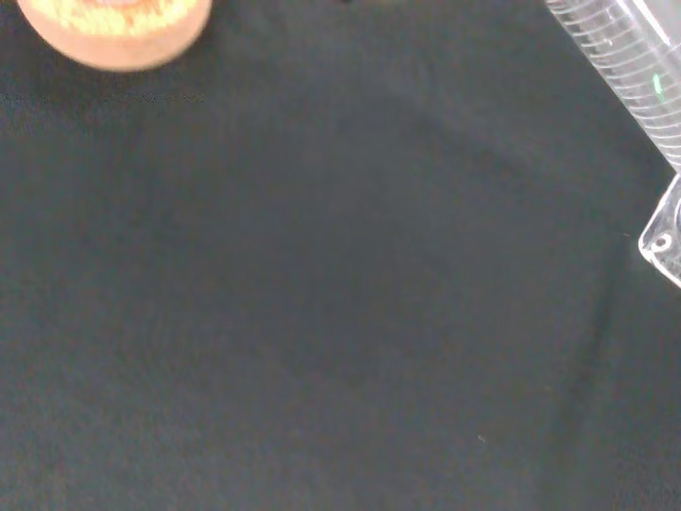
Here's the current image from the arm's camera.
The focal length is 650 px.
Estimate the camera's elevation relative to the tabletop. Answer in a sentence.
The camera is 276 mm above the tabletop.

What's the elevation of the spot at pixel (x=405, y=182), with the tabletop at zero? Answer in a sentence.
Relative to the tabletop, the height of the spot at pixel (x=405, y=182) is 0 mm.

